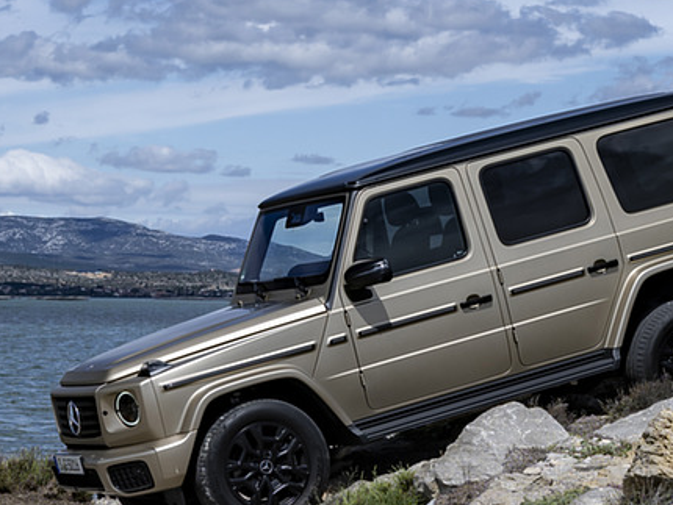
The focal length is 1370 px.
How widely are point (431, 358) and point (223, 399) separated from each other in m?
1.69

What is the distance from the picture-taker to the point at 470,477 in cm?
1024

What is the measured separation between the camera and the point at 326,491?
1099 centimetres

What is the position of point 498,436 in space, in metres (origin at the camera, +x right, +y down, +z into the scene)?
(1.23, 1.41, 10.60)

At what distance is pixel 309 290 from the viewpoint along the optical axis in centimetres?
1089

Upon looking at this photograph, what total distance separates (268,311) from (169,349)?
2.87 feet

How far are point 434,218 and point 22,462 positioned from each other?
6.27 meters

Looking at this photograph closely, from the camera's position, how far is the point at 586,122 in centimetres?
1153

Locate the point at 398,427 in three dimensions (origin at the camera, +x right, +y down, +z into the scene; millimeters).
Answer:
(482, 1389, 10925)

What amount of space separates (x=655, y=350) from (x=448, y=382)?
1.86m

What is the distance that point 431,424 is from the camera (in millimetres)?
11318

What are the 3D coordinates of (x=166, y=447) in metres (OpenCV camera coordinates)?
(-1.27, 1.47, 10.18)

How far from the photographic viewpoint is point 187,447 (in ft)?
33.6

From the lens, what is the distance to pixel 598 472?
941cm

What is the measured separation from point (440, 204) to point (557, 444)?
2.08 m

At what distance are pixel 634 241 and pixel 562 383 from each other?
1.32m

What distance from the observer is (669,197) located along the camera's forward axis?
11753 millimetres

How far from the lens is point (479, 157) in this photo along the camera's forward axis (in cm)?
1114
